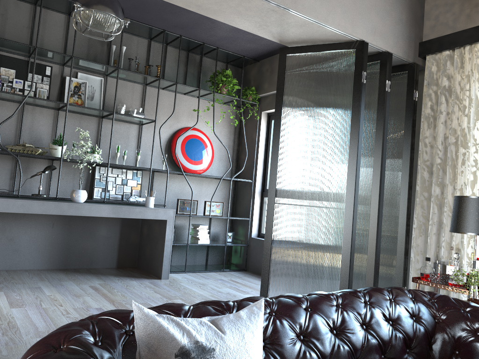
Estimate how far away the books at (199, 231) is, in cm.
610.3
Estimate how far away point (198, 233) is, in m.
6.080
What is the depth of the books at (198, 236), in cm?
609.4
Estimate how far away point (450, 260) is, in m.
3.560
